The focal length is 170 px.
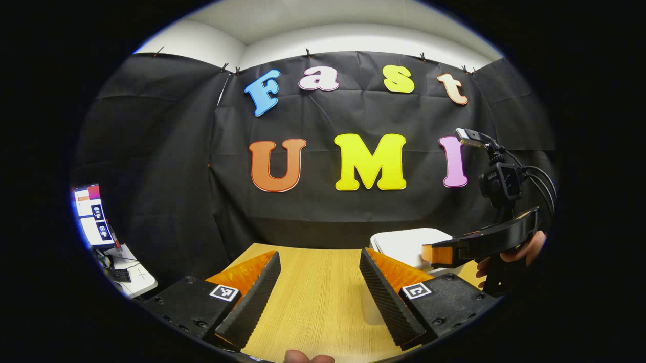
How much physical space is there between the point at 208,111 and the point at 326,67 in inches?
28.04

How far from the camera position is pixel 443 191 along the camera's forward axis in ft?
2.151

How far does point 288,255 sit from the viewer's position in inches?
26.90

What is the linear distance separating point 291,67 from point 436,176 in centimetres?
103.3

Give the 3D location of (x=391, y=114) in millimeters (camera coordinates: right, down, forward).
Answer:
(347, -391, 720)

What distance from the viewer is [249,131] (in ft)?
2.414

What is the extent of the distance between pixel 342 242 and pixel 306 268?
0.819 ft

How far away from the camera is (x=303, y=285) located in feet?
1.522

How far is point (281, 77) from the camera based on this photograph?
2.342 feet

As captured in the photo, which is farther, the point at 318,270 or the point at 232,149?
the point at 232,149

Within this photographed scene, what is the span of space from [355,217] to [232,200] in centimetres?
62.8

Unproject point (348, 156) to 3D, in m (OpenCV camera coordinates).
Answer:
(0.114, -0.131, 0.731)

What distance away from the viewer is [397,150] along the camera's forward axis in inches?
28.16

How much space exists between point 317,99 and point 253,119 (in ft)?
1.123

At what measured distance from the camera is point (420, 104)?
0.676 metres

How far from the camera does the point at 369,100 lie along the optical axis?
717mm

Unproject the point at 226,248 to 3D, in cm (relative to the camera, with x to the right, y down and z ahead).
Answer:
(-57.1, 44.7, 77.5)

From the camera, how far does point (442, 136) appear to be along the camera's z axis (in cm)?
64.3

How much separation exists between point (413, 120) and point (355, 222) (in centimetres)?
65.7

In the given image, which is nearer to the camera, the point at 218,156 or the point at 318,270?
the point at 318,270
